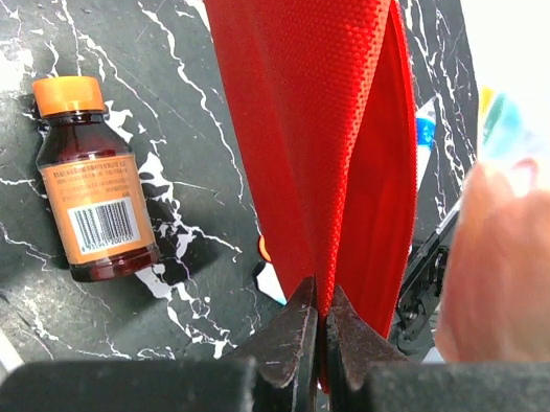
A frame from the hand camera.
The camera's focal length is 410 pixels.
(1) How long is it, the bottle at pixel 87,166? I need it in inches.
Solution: I make the bottle at pixel 87,166 about 3.8 in.
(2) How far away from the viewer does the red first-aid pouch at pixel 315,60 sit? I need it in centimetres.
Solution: About 9.2 cm.
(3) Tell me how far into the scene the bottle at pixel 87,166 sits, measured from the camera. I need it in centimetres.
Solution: Its depth is about 19.0 cm.
